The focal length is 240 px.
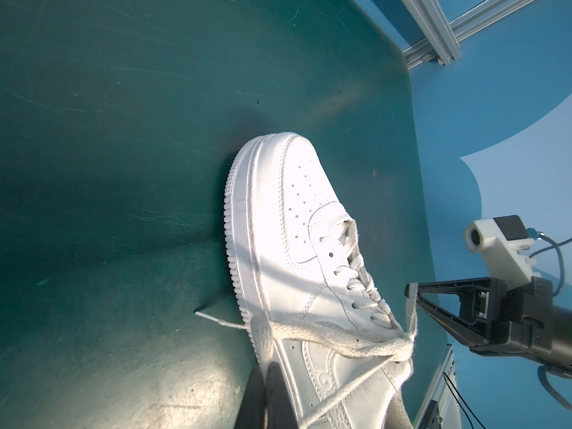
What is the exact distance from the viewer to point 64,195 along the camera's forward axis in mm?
119

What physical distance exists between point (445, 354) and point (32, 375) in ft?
2.594

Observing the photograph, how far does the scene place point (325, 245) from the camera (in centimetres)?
17.7

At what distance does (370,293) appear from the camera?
179 mm

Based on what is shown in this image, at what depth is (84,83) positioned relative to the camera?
13.4 centimetres

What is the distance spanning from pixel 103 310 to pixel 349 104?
382 millimetres

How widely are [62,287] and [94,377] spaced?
0.163 feet

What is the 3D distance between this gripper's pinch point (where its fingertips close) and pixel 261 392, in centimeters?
1.6

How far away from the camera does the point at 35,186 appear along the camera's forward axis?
0.365ft

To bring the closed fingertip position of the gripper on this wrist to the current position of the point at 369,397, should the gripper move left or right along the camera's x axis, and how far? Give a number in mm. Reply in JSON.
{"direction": "right", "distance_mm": 61}

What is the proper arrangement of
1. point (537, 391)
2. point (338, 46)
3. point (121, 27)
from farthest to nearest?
point (537, 391) → point (338, 46) → point (121, 27)

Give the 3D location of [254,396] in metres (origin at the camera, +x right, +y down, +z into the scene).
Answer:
(-0.010, 0.054, 0.071)

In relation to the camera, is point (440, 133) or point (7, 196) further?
point (440, 133)

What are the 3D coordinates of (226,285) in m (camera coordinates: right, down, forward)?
(-0.048, 0.053, 0.184)

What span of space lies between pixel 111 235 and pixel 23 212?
3.8 centimetres

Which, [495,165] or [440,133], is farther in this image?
[440,133]

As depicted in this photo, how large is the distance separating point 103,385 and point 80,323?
36 millimetres

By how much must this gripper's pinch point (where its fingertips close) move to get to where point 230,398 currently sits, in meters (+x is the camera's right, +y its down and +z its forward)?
(-0.034, 0.074, 0.084)

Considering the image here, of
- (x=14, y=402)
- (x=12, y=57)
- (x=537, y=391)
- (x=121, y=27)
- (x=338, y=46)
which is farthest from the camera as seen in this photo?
(x=537, y=391)

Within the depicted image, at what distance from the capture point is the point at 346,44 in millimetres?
401

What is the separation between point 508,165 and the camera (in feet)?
1.889

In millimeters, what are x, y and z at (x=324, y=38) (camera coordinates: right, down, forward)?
(49, -219, 351)

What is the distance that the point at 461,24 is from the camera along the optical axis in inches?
23.00

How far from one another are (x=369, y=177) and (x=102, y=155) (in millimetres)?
364

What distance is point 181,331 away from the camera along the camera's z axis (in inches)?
6.04

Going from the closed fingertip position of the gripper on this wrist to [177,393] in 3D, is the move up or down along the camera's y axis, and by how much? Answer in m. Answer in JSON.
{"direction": "down", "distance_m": 0.052}

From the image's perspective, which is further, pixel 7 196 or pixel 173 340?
pixel 173 340
